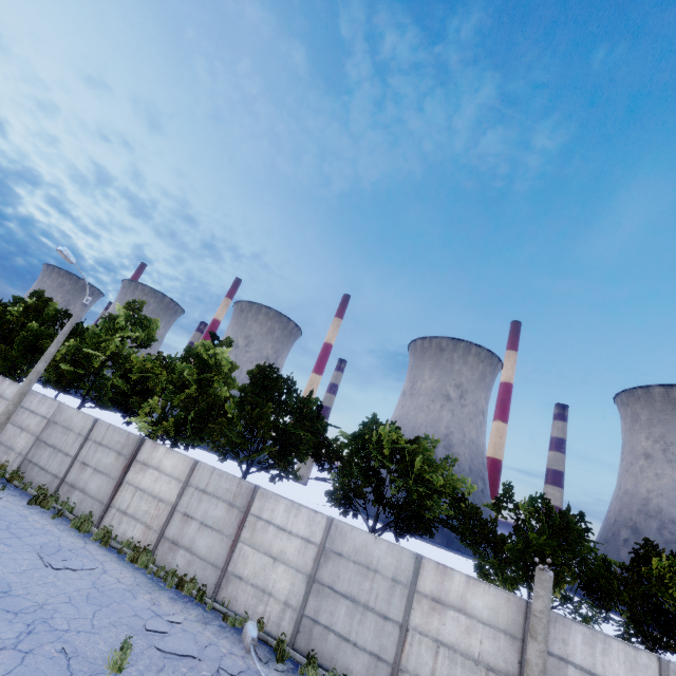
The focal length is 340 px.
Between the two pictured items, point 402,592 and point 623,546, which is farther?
point 623,546

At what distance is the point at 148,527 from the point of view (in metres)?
13.0

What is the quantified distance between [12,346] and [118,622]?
82.3 ft

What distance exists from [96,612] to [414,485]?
39.7 feet

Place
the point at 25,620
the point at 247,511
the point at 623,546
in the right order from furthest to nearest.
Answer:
the point at 623,546 → the point at 247,511 → the point at 25,620

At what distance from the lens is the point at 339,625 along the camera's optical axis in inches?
398

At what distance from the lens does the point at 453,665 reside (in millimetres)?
9086

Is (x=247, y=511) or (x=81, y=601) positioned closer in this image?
(x=81, y=601)

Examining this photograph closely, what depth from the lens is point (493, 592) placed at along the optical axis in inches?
376

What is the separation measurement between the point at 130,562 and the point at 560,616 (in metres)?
13.5

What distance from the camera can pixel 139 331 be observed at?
23422 millimetres

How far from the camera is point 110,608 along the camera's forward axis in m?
8.91

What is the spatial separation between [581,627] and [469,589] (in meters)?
2.72

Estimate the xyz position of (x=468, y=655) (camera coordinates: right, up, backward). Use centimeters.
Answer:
(351, -855, -910)

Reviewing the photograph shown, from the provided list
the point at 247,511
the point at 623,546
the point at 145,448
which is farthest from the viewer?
the point at 623,546

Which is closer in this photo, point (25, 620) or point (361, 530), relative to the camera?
point (25, 620)

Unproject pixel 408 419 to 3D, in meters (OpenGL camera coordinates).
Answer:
(16.29, -18.98, -78.38)

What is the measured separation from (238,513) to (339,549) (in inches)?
157

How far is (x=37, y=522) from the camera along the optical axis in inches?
484

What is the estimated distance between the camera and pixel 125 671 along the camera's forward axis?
7062 mm

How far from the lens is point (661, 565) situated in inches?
430

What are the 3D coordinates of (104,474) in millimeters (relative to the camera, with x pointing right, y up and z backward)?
(-10037, -5868, -14500)

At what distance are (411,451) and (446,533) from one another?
5651cm
